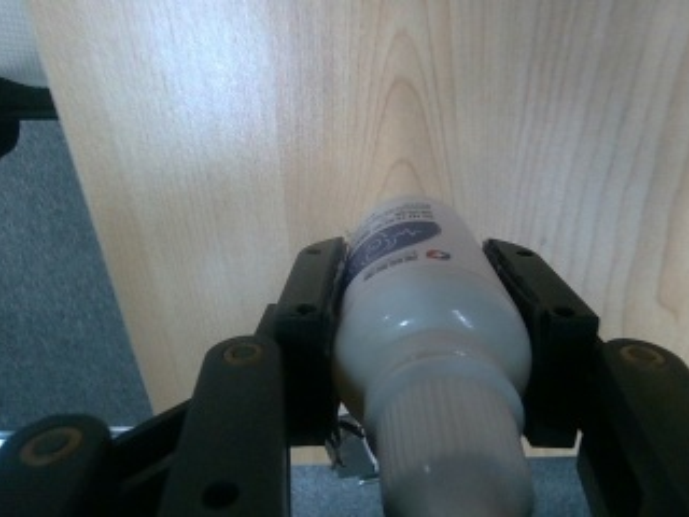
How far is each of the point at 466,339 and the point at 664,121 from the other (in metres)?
0.16

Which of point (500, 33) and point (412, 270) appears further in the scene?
point (500, 33)

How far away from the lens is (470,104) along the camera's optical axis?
16.9 centimetres

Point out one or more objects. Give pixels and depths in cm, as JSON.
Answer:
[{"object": "small white bottle", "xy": [429, 324], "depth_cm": 7.1}]

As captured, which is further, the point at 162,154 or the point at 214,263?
the point at 214,263

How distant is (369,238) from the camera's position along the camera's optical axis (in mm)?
96

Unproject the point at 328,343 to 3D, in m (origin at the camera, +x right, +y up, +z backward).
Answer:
(-0.003, -0.014, -0.078)

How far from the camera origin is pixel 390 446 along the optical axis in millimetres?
60

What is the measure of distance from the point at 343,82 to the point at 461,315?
12.1 cm

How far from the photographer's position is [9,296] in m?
0.93

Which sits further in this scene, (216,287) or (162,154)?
(216,287)

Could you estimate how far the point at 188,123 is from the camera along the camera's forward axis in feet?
0.57

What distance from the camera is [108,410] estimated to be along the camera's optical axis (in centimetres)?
105.6

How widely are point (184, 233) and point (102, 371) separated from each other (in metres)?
0.95

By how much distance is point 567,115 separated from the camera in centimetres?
17.0

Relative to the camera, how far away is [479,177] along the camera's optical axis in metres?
0.18

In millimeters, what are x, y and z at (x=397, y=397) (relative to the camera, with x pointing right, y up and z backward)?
(7, -19, -64)

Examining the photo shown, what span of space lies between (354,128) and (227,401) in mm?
132
